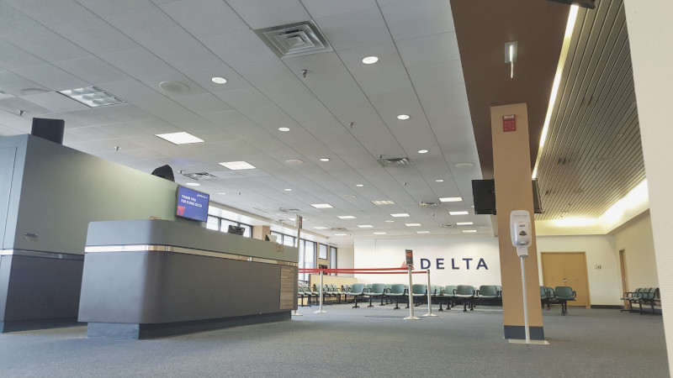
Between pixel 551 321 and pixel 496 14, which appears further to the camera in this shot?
pixel 551 321

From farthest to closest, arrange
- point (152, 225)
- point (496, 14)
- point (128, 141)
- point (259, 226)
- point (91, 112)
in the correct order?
point (259, 226) → point (128, 141) → point (91, 112) → point (152, 225) → point (496, 14)

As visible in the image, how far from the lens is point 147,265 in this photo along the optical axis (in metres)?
4.89

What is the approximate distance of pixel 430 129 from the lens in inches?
316

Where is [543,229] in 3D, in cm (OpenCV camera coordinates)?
(860, 170, 1897)

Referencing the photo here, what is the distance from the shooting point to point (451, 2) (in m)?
3.94

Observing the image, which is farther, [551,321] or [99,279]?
[551,321]

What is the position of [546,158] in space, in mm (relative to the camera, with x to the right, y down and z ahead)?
(4419, -646, 9586)

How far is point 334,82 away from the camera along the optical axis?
6211 millimetres

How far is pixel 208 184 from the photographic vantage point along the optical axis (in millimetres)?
12625

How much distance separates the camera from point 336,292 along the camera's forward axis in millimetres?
17516

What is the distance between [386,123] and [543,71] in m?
2.97

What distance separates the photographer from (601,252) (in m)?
18.1

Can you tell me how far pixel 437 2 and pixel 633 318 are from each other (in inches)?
392

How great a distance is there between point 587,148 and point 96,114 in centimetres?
894

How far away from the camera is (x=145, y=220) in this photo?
5027mm

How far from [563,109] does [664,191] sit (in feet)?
21.5

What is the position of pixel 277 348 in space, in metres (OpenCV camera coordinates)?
(-0.54, 1.45, 4.14)

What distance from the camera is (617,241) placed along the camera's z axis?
17.8 m

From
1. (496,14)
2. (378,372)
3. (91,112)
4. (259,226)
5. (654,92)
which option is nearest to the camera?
(654,92)

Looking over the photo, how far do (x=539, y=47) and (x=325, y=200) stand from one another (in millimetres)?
10177

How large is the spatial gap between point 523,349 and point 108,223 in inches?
182

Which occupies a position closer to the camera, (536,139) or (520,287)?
(520,287)
